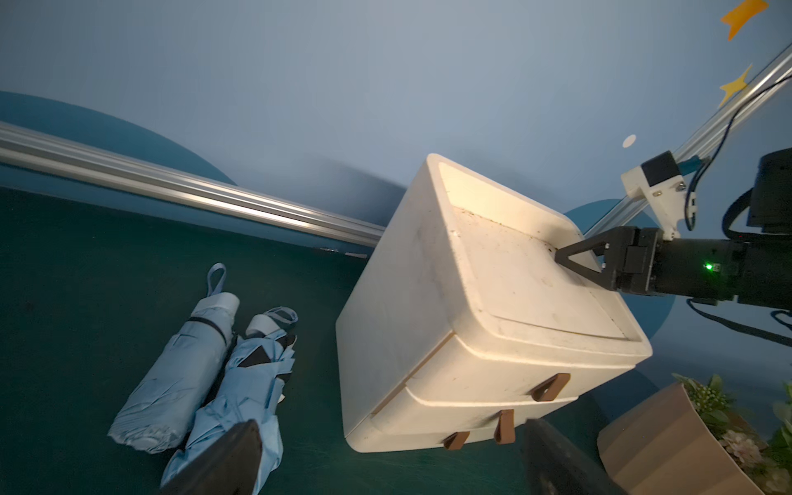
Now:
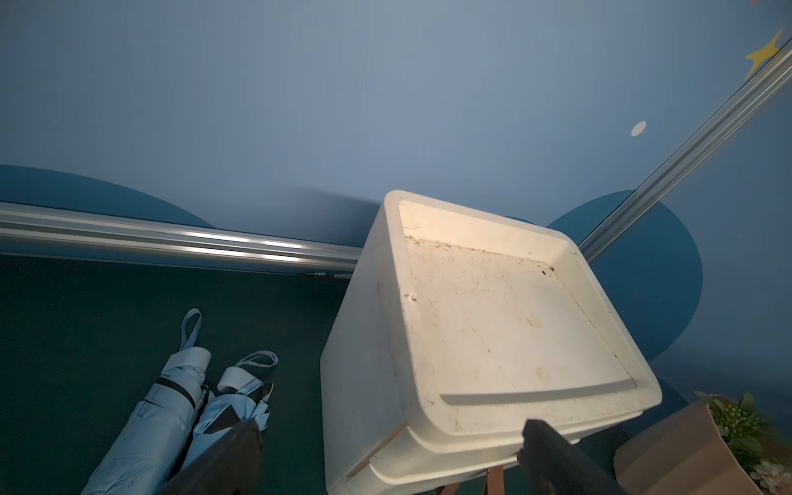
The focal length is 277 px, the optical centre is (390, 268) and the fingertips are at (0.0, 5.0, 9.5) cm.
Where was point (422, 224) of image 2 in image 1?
[453, 189]
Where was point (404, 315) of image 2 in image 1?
[451, 245]
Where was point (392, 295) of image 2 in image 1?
[437, 233]
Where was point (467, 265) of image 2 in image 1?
[488, 230]
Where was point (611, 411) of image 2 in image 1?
[615, 351]
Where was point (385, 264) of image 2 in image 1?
[428, 210]
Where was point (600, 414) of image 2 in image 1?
[607, 351]
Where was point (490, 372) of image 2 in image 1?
[516, 307]
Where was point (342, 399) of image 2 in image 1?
[367, 345]
